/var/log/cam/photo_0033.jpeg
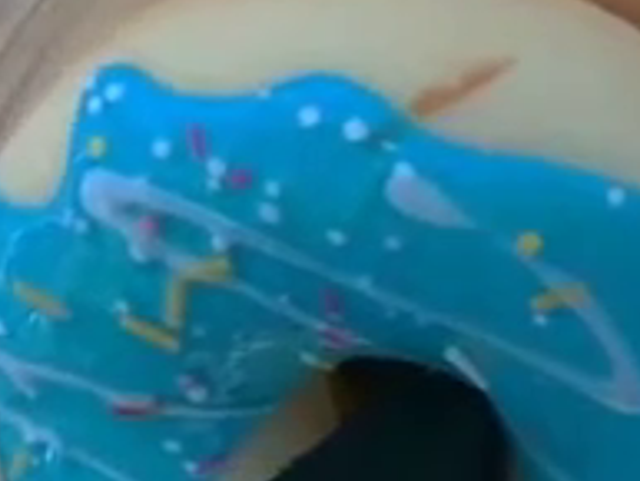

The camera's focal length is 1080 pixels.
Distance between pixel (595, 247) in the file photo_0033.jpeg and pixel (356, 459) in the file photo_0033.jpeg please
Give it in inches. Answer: 1 inch
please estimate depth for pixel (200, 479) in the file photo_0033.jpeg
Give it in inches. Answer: 4 inches
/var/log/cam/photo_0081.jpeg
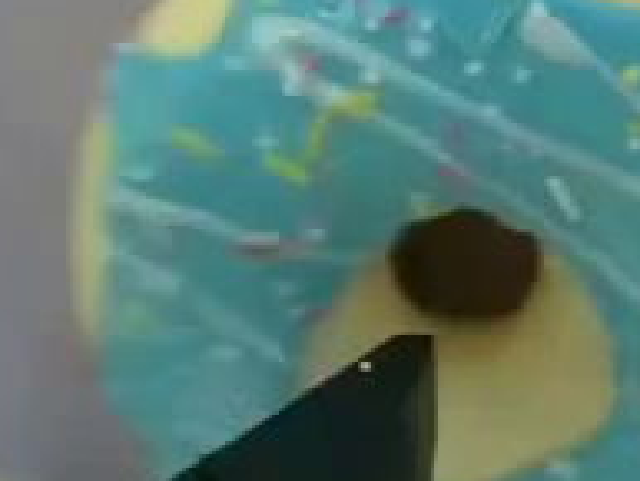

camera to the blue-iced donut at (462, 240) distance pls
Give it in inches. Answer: 4 inches
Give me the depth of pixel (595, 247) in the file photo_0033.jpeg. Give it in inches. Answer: 3 inches
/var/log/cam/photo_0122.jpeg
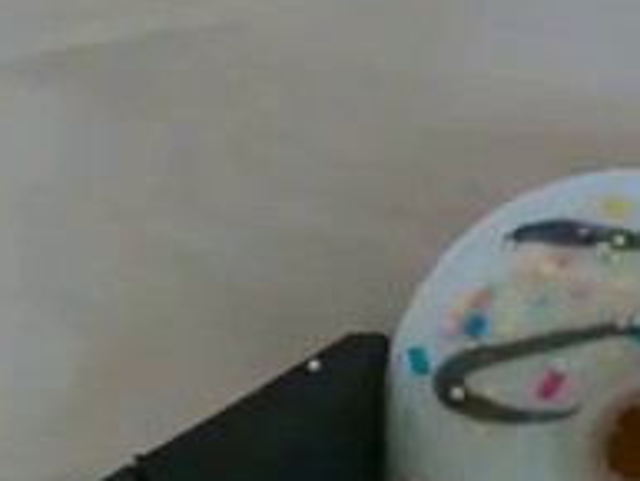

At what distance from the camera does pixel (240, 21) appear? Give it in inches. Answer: 5 inches
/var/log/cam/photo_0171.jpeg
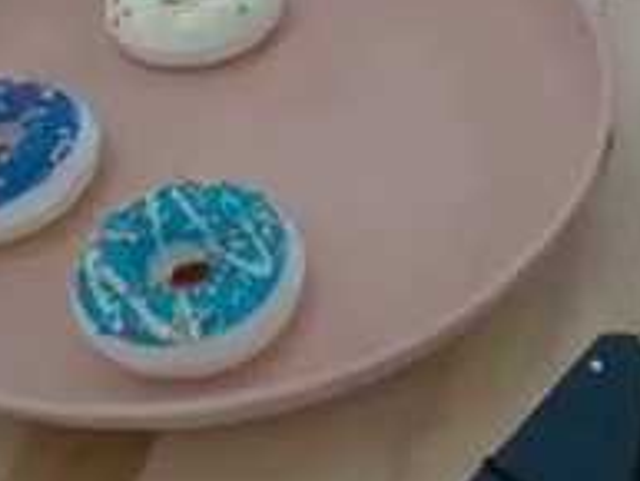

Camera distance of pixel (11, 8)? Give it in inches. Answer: 13 inches
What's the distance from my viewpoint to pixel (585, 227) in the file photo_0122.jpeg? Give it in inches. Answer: 3 inches
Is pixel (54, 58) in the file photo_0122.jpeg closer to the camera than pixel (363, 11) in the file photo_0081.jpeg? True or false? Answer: false
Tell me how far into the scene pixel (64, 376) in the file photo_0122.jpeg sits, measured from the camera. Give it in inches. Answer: 5 inches
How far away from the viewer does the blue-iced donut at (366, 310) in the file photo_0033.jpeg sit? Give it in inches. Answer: 3 inches
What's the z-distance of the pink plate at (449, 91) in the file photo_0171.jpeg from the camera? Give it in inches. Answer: 12 inches
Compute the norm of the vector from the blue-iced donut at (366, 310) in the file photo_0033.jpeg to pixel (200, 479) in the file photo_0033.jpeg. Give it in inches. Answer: 1 inch
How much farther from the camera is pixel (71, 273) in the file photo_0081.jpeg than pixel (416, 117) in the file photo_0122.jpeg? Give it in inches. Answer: 1 inch
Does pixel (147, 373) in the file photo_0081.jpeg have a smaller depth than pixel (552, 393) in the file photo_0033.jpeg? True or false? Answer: false
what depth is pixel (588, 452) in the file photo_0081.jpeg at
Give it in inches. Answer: 5 inches
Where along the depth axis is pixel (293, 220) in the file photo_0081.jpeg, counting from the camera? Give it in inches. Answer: 4 inches
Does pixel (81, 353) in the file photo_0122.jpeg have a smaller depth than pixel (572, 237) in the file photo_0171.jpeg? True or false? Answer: true
